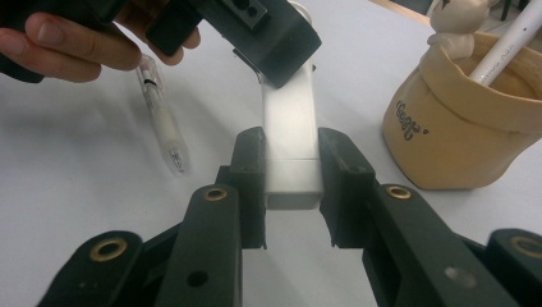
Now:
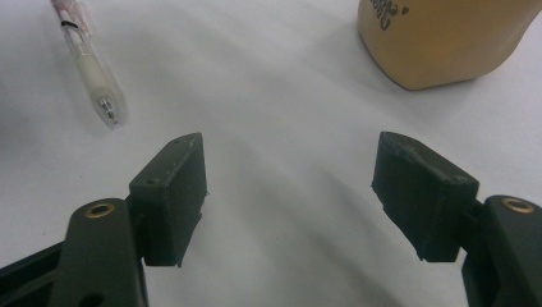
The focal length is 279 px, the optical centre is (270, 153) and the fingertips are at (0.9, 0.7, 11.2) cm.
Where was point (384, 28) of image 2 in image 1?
[406, 139]
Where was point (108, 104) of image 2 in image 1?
[177, 154]
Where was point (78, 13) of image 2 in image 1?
[156, 73]
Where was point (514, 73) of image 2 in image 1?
[502, 190]
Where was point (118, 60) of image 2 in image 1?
[185, 118]
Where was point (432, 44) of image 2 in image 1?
[444, 159]
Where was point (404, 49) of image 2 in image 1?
[422, 158]
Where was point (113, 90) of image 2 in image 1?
[182, 143]
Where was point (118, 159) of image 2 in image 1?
[179, 203]
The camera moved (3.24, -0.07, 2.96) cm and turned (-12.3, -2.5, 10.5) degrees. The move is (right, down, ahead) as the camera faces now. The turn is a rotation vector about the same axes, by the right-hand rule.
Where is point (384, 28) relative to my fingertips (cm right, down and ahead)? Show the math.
Match in image 1: (406, 139)
Lens distortion: small
Corrected for the turn = (406, 139) rotated by (12.3, 2.5, -10.5) degrees = (417, 49)
Shift in x = 417 - 384 = 33 px
Pixels from centre = 417 - 270 = 147 px
Depth = (focal length * move right - pixels from centre * move ahead) / shift = (279 * 3.24 - 147 * 2.96) / 33 = (903.96 - 435.12) / 33 = 468.84 / 33 = 14.2 cm
Right of the camera = (x - centre x) * depth / focal length = (384 - 270) * 14.2 / 279 = 5.8 cm
Down from the camera = (y - centre y) * depth / focal length = (28 - 153) * 14.2 / 279 = -6.4 cm
Offset = (right, down, depth) - fingertips = (5.8, -6.4, 14.2) - (0.9, 0.7, 11.2) = (4.9, -7.1, 3.0) cm
Between the fingers? no
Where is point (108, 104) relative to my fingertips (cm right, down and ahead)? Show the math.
Match in image 1: (177, 154)
Lens distortion: small
Corrected for the turn = (177, 154) rotated by (12.3, 2.5, -10.5) degrees = (185, 110)
Shift in x = 185 - 108 = 77 px
Pixels from centre = 185 - 270 = -85 px
Depth = (focal length * move right - pixels from centre * move ahead) / shift = (279 * 3.24 - (-85) * 2.96) / 77 = (903.96 - (-251.6)) / 77 = 1155.56 / 77 = 15.0 cm
Right of the camera = (x - centre x) * depth / focal length = (108 - 270) * 15.0 / 279 = -8.7 cm
Down from the camera = (y - centre y) * depth / focal length = (104 - 153) * 15.0 / 279 = -2.6 cm
Offset = (right, down, depth) - fingertips = (-8.7, -2.6, 15.0) - (0.9, 0.7, 11.2) = (-9.6, -3.3, 3.8) cm
Between the fingers? no
